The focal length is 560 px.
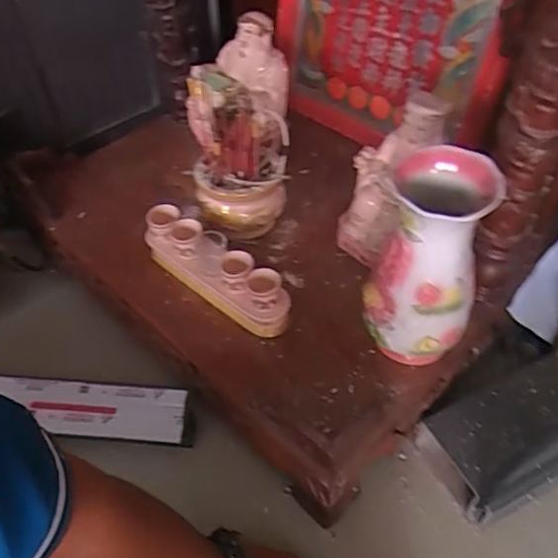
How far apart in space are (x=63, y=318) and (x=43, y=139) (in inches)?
13.14

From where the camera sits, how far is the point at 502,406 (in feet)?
2.197

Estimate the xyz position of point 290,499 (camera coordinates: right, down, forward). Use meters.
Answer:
(0.014, 0.266, 0.671)

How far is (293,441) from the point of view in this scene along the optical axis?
58.1 centimetres

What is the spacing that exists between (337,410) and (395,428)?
0.286 feet

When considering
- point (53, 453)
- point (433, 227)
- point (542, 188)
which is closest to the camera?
point (53, 453)

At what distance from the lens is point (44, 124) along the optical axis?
0.967 metres

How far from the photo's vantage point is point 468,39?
763mm

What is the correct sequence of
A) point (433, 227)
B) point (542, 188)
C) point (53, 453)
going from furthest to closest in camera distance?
point (542, 188) → point (433, 227) → point (53, 453)

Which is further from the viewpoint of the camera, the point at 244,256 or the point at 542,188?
the point at 244,256

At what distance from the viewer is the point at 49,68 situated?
36.61 inches

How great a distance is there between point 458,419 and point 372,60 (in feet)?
1.899

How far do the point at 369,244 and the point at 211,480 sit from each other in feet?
1.195

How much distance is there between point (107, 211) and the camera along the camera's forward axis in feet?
2.857

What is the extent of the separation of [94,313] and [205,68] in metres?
0.439

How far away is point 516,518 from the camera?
0.644m

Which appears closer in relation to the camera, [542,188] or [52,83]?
[542,188]

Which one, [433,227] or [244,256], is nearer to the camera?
[433,227]

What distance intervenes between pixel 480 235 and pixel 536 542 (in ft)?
1.158

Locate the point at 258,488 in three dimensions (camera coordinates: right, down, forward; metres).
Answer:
(-0.025, 0.257, 0.682)

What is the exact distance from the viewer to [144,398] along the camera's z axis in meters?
0.704

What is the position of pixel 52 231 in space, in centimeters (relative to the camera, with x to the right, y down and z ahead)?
(-34.4, -7.3, 84.5)

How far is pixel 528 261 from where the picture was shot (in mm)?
769
